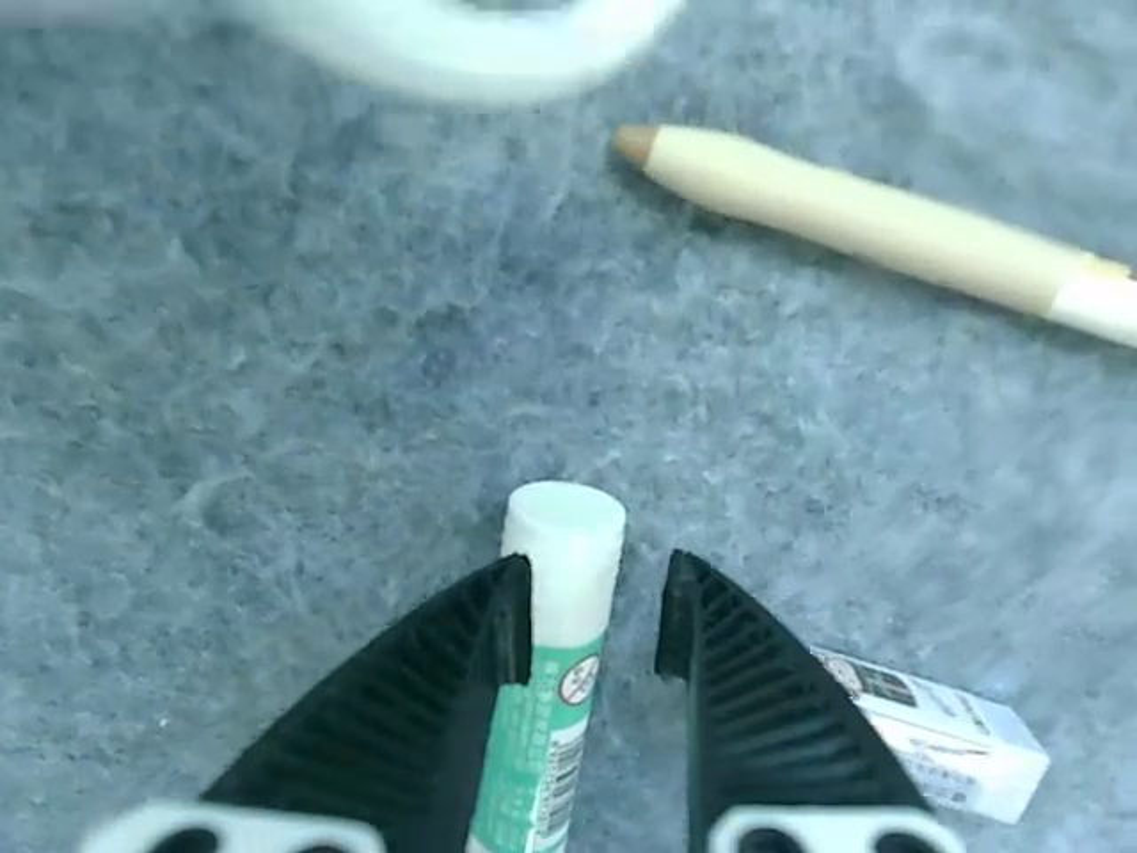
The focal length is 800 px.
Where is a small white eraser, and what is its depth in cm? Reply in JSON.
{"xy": [935, 729], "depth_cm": 13.6}
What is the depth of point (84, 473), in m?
0.148
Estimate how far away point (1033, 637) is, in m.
0.147
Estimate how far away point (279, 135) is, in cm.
12.7
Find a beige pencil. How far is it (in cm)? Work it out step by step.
Pixel: (851, 224)
Endpoints: (869, 261), (893, 187)
Apparent span = √((893 − 869)² + (261 − 187)²) = 78 px
True span ≈ 1.1 cm
Depth = focal length × true span ÷ apparent span = 800 × 1.1 ÷ 78 = 11.3 cm
